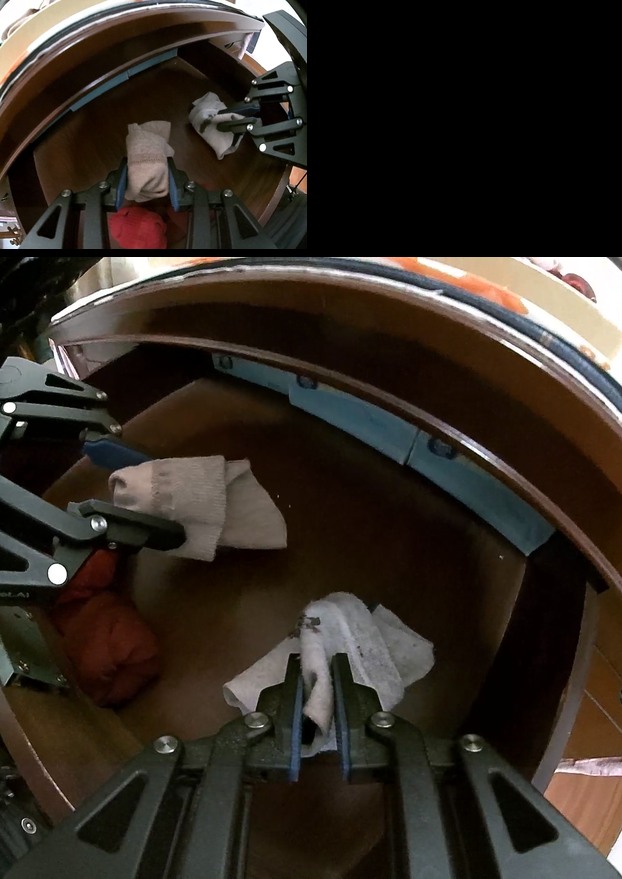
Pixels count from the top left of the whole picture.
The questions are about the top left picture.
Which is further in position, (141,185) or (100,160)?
(100,160)

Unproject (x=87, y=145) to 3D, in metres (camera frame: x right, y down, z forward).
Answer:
(-0.108, 0.033, 0.182)

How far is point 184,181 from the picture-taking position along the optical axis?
7.6 centimetres

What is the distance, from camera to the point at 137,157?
0.092 m

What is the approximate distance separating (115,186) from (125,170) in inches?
0.80

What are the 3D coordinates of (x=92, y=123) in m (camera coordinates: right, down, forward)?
(-0.105, -0.003, 0.199)

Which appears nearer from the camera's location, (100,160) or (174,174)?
(174,174)

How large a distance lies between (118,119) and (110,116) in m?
0.015

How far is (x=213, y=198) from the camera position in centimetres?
6.0

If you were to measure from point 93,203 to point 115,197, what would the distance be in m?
0.015

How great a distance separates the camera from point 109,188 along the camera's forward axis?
0.224 feet

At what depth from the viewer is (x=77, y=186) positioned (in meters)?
0.152

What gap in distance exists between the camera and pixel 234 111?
0.389ft

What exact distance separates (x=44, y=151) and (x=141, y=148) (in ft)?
0.737

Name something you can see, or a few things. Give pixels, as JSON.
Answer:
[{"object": "open wooden drawer", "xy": [110, 120]}]

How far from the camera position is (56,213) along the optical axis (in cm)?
3.9

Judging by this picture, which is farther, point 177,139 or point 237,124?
point 177,139

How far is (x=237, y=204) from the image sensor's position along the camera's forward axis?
49mm
